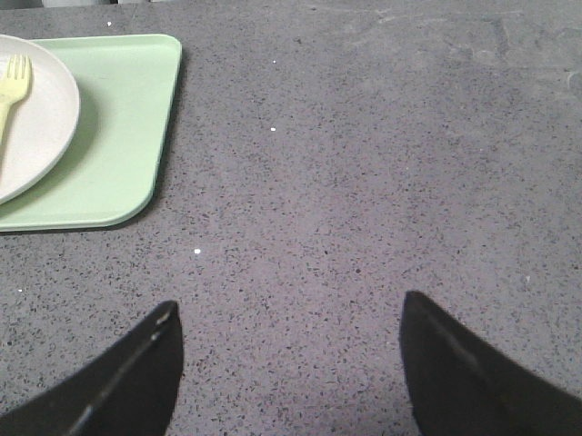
Q1. For alignment with the gripper, which side of the frame should the plate located at (41, 126) be shifted toward?
A1. right

Q2. Can you say whether moving the gripper left would take it away from the green tray located at (102, 182)? Return a boolean.
A2. false

Q3. Does the gripper overshoot the plate located at (41, 126) with its fingertips when it advances 410 mm in its pointing direction? Return a boolean.
A3. true

Q4. Suppose the gripper extends 500 mm forward. Do the fingertips end up beyond the point level with the green tray located at (102, 182)? Return a boolean.
A4. true

